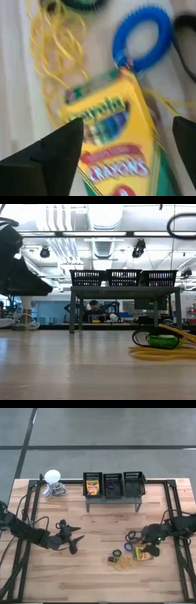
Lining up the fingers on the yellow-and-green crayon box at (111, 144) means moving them 0.6 inches to the left and 1.3 inches down.
